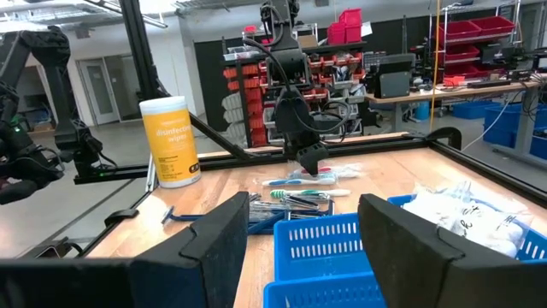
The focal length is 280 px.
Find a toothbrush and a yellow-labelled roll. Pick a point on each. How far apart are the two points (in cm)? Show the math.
Toothbrush: pixel (278, 193), depth ≈ 55.8 cm
Yellow-labelled roll: pixel (166, 115), depth ≈ 62.7 cm
Gap in the image plane ≈ 30.3 cm
Depth gap = 62.7 − 55.8 = 6.9 cm
Total distance = √(gap in the image plane² + depth gap²) = √(30.3² + 6.9²) = 31.1 cm
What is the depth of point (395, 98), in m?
2.283
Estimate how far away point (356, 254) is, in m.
0.362
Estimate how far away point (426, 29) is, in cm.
429.2
